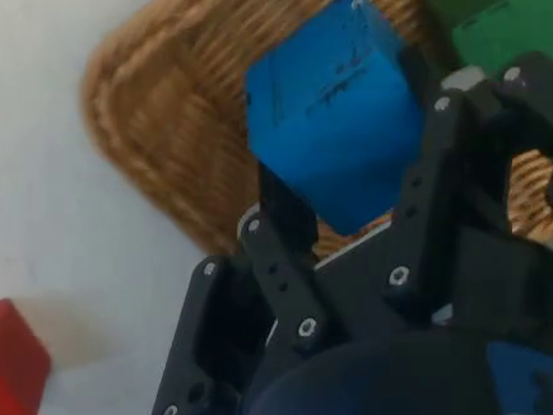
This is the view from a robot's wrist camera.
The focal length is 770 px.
**Question:** what depth is the green block seen at (x=523, y=9) at
Use a full sentence.
**Answer:** The depth of the green block seen at (x=523, y=9) is 27.0 centimetres.

**Question:** Between the surface at (x=114, y=111) and the surface at (x=119, y=7), which is further from where the shot was taken? Use a full sentence.
**Answer:** Seen from the camera, of the surface at (x=119, y=7) and the surface at (x=114, y=111) the further one is the surface at (x=119, y=7).

**Question:** i need the depth for the surface at (x=73, y=108)
Use a full sentence.
**Answer:** The distance from the camera to the surface at (x=73, y=108) is 35.6 centimetres.

**Question:** Find the depth of the surface at (x=189, y=158). Use a full sentence.
**Answer:** The camera depth at the surface at (x=189, y=158) is 32.1 centimetres.

**Question:** What's the depth of the surface at (x=73, y=329) in this frame? Use a full sentence.
**Answer:** The picture puts the surface at (x=73, y=329) at a depth of 43.1 centimetres.

**Question:** How far apart, point to point, are the green block seen at (x=523, y=9) and the surface at (x=189, y=158)? Use a full sentence.
**Answer:** Between the green block seen at (x=523, y=9) and the surface at (x=189, y=158), the distance is 13.8 centimetres.

**Question:** Please report the distance between the lens and the surface at (x=175, y=56). Use a full sentence.
**Answer:** The surface at (x=175, y=56) lies at roughly 32.4 centimetres from the camera.

**Question:** Next, the distance between the surface at (x=175, y=56) and the surface at (x=114, y=111). Use a full sentence.
**Answer:** The actual distance between the surface at (x=175, y=56) and the surface at (x=114, y=111) is close to 5.1 centimetres.

